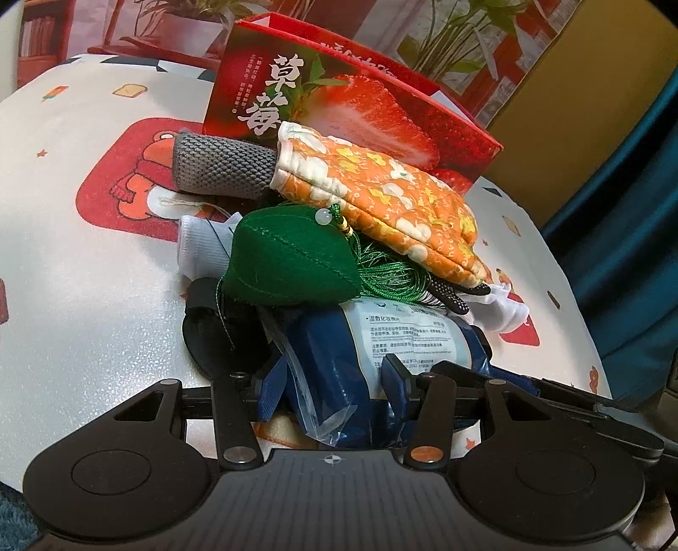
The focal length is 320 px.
What's farther from the viewpoint: the red strawberry box near (x=339, y=93) or the green stuffed pouch near (x=288, y=263)?
A) the red strawberry box
B) the green stuffed pouch
A
Guess how far the orange floral oven mitt near (x=382, y=199) is from the lens.
A) 29.7 cm
B) 19.9 cm
B
Let me know the depth of the table near (x=85, y=297).
A) 14.0 cm
B) 31.4 cm
C) 21.0 cm
A
